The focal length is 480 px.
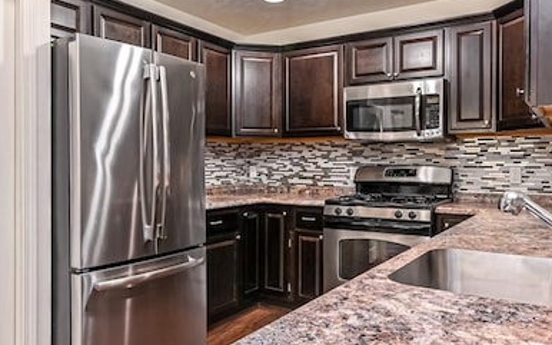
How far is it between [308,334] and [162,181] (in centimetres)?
174

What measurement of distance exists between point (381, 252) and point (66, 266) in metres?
2.02

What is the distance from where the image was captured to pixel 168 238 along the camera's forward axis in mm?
2471

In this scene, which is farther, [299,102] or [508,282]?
[299,102]

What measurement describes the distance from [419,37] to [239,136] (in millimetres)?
1570

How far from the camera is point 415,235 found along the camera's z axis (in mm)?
3163

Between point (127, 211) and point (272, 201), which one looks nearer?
point (127, 211)

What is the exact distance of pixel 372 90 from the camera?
3604mm

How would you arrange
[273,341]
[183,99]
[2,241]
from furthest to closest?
[183,99] > [2,241] > [273,341]

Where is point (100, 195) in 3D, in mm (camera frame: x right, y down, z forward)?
(-784, 104, 2147)

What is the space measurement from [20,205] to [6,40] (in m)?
0.70

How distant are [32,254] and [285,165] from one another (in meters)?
2.74

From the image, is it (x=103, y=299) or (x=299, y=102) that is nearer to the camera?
(x=103, y=299)

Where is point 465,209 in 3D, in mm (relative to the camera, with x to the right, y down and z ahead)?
(1213, 240, 3099)

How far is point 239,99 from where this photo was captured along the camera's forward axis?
4004 millimetres

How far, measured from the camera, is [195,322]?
268cm

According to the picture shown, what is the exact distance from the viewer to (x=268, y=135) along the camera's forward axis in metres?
4.04

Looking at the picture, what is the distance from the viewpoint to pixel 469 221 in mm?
2328

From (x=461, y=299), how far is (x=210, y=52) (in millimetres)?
3136

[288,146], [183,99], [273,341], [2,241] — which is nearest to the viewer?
[273,341]

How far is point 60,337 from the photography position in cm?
214

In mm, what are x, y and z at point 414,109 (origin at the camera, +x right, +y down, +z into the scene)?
(976, -442, 3440)

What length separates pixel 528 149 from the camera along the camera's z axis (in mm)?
3448
